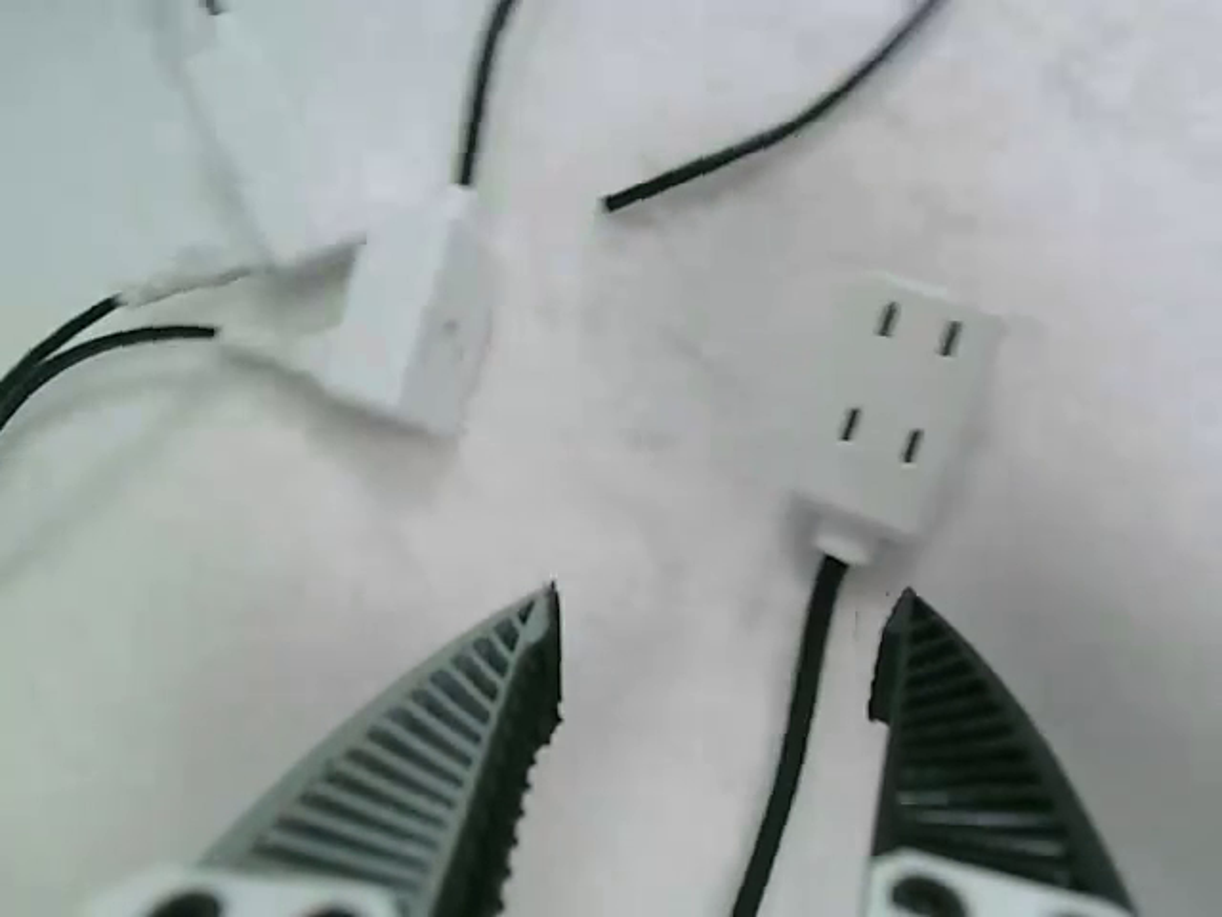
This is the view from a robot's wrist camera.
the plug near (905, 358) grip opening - 2.8 cm
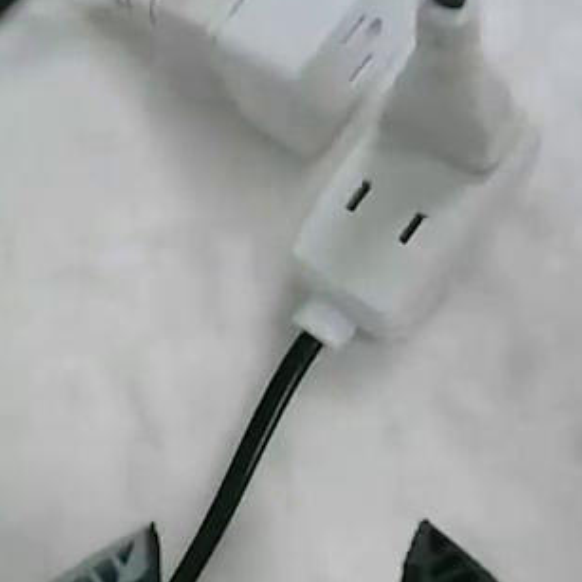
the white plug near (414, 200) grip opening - 2.6 cm
